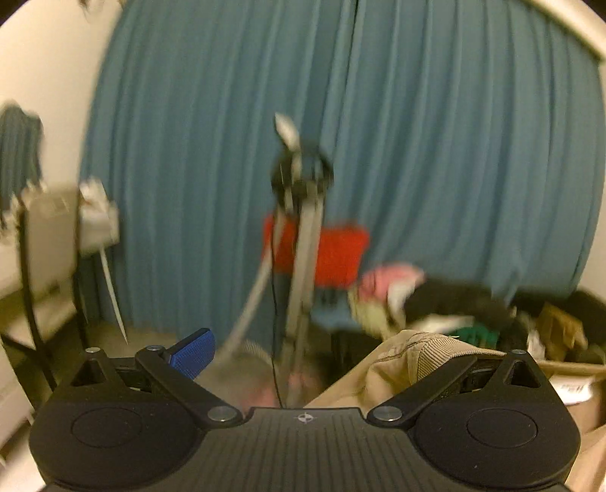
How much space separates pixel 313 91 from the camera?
0.998m

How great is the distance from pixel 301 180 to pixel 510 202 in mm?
1053

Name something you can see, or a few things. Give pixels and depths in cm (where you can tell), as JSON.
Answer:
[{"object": "blue curtain", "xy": [416, 151], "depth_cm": 106.5}, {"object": "tripod stand", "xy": [299, 235], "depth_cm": 69.9}, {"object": "beige corduroy garment", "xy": [409, 360]}]

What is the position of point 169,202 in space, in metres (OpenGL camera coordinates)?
(-0.638, 0.293, -1.181)

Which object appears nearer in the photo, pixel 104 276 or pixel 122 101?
pixel 122 101

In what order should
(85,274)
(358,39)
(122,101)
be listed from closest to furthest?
1. (358,39)
2. (122,101)
3. (85,274)

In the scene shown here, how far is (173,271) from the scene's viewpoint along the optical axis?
128.2 centimetres

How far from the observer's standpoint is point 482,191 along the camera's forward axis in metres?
1.081

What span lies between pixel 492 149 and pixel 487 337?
85.1 cm

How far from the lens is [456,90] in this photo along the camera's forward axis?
37.18 inches

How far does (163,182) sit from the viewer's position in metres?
1.153

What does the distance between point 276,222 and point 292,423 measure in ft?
2.420

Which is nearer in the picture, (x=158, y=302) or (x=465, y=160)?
(x=465, y=160)

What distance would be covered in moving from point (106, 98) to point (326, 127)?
1188mm

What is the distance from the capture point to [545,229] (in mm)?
1107

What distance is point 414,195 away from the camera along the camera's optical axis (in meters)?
1.134

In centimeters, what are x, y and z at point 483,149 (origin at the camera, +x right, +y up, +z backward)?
(79.7, 52.3, -100.9)

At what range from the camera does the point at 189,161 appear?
1.121 meters
